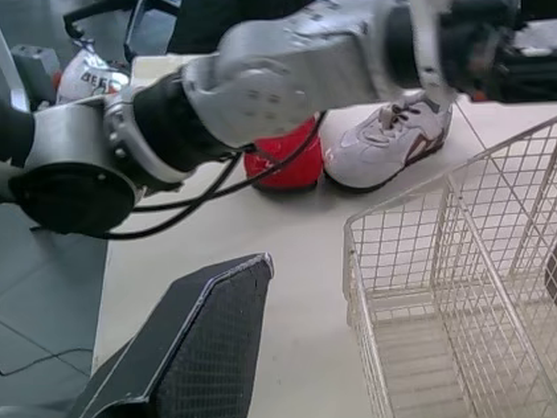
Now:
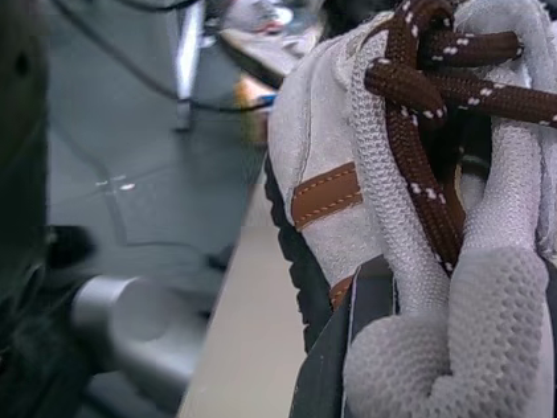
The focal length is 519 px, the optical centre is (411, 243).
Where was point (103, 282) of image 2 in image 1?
out of view
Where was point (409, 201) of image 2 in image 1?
moved
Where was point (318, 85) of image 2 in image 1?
moved
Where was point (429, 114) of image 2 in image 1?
moved
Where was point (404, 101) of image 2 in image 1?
moved
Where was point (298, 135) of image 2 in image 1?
moved
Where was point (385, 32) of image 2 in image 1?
moved
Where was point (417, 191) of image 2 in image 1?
moved
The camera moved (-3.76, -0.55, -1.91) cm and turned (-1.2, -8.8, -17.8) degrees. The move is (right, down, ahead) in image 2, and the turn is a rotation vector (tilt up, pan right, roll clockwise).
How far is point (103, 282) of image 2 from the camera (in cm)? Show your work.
In image 1: out of view, so can't triangulate
Depth ≈ 48.8 cm
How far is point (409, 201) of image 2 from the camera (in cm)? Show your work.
In image 1: it moved, so can't triangulate
Depth ≈ 7.6 cm
